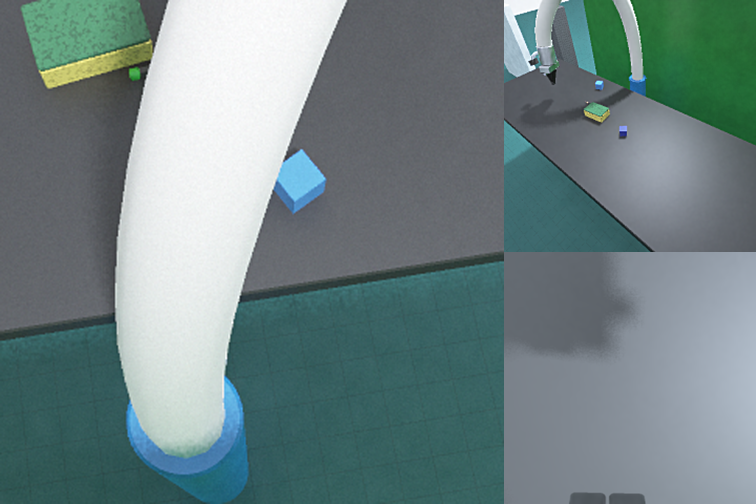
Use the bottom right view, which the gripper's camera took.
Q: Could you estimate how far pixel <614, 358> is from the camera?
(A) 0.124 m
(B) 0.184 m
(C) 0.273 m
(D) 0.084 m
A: (B)
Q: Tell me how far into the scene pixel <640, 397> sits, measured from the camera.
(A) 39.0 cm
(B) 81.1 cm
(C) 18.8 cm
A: (C)
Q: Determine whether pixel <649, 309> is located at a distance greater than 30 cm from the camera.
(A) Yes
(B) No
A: (B)
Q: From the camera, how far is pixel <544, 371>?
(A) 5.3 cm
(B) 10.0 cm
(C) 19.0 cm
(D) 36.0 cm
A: (C)
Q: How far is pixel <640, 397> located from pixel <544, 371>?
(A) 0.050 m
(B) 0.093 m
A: (A)
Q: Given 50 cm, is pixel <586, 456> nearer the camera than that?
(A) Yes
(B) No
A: (A)
